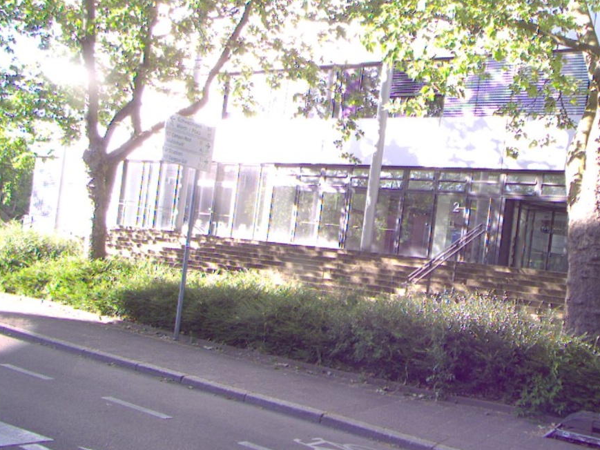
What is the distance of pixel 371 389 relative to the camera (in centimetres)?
902

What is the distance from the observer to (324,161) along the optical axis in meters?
26.6

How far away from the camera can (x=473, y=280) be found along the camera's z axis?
17.1 m

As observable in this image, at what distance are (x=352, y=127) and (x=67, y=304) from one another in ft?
21.3

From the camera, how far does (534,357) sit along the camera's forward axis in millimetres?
8209

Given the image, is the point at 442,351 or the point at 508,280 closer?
the point at 442,351

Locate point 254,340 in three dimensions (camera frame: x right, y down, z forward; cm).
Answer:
(-70, 177, 1084)

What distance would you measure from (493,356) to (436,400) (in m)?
0.94

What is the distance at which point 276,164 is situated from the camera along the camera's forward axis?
93.5 ft

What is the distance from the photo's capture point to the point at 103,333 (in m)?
11.7

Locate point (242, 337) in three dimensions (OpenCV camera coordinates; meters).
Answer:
(-0.90, 1.73, 10.96)

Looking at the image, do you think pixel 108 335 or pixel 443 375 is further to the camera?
pixel 108 335

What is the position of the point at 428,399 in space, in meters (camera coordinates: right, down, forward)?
(1.67, 2.18, 8.59)

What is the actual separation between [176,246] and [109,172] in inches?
346

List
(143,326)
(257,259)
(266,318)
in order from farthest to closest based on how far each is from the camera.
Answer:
(257,259)
(143,326)
(266,318)

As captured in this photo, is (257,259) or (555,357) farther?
(257,259)

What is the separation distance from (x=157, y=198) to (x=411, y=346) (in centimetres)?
2512

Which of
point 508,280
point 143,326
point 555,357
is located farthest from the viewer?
point 508,280

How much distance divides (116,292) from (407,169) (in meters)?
14.0

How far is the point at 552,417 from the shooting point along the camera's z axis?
7648 millimetres

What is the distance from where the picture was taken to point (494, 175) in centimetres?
2276

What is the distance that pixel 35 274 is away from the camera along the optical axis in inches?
573

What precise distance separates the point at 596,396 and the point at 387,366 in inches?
112
